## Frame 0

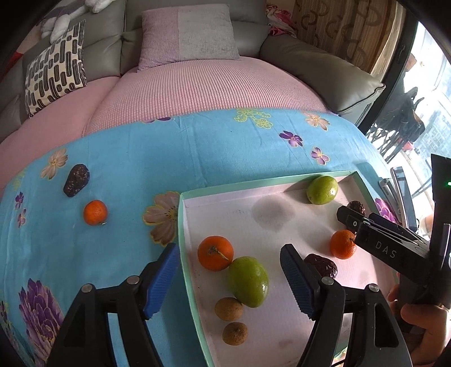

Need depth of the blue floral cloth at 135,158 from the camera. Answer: ~9.5 inches
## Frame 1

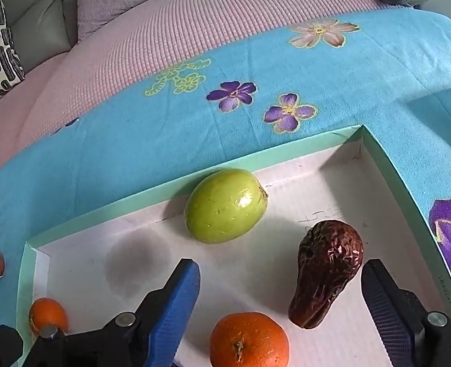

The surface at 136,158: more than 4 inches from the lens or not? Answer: yep
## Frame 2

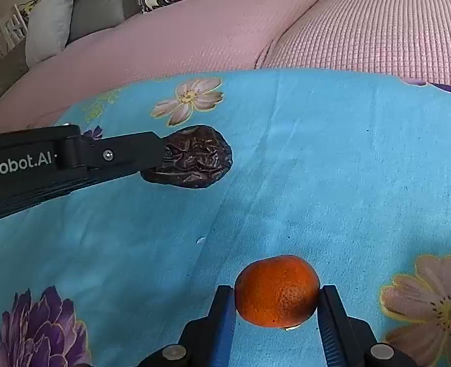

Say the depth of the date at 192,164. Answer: ~6.6 inches
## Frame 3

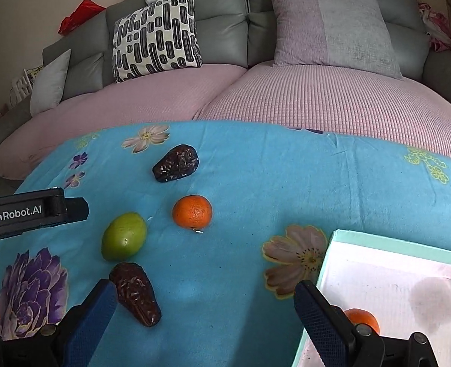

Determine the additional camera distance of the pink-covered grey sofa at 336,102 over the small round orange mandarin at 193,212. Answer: ~7.1 inches
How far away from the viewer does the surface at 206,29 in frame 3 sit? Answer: ~30.9 inches
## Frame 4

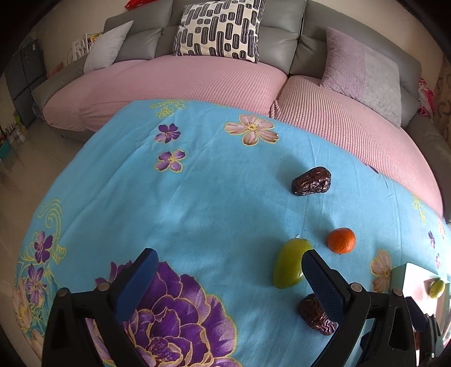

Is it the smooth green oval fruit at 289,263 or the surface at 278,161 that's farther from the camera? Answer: the surface at 278,161
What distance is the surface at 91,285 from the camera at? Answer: ~4.9 inches
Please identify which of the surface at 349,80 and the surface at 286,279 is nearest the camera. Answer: the surface at 286,279
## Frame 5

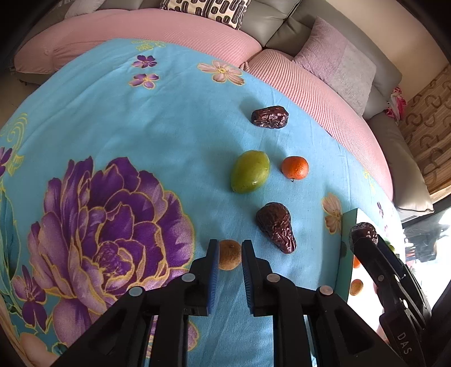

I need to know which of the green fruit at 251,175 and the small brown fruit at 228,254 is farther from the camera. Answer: the green fruit
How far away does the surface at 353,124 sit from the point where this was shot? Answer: ~17.0 inches
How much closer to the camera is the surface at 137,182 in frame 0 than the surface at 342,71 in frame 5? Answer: 9.0 inches
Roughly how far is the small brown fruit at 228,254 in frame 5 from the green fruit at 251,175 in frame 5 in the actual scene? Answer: ~2.9 inches
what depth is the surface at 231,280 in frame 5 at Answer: ~5.5 inches
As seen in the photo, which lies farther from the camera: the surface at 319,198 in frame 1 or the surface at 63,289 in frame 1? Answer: the surface at 63,289 in frame 1
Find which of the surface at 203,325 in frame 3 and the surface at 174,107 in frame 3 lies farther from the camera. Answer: the surface at 174,107 in frame 3
